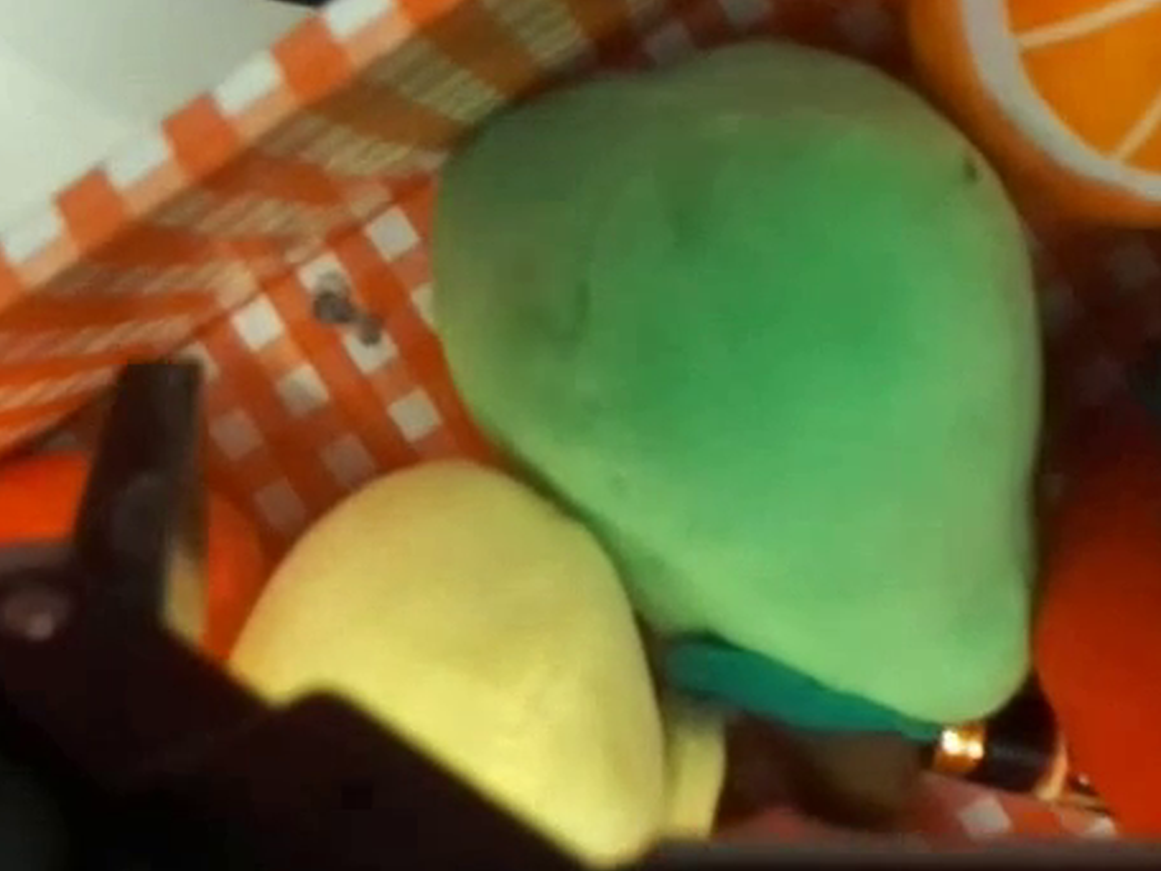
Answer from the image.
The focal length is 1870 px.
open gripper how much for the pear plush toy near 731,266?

About 5.8 cm

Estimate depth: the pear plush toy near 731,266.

About 18.1 cm

